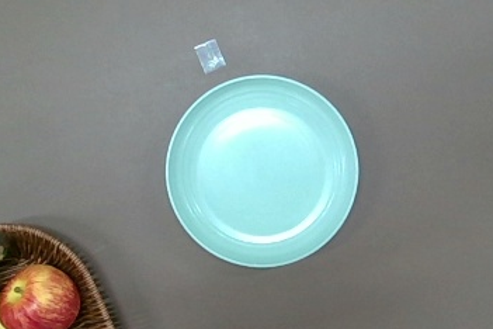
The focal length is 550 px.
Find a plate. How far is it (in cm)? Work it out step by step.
Location: (261, 153)
Opposite edges: (166, 170), (357, 170)
Size in the image = 357 - 166 = 191 px
True size ≈ 19.6 cm
Depth = focal length * true size / size in the image = 550 * 19.6 / 191 = 56.4 cm
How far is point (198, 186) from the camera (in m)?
0.581
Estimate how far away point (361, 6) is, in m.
0.563
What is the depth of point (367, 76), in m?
0.571
